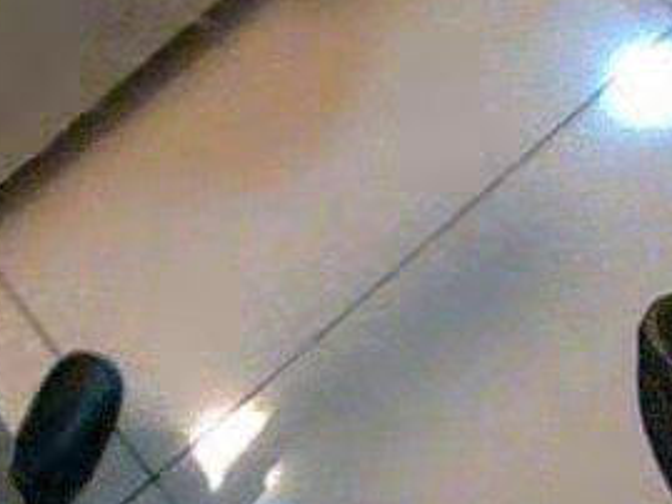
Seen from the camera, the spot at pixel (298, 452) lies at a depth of 72 cm.
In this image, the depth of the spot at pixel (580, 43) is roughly 79 cm.
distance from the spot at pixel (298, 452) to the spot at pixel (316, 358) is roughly 7 cm
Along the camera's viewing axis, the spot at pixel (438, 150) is 77 cm out.
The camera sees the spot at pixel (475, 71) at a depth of 79 cm.
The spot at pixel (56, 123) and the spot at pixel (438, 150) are 28 cm apart.
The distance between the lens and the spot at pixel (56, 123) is 71 cm.
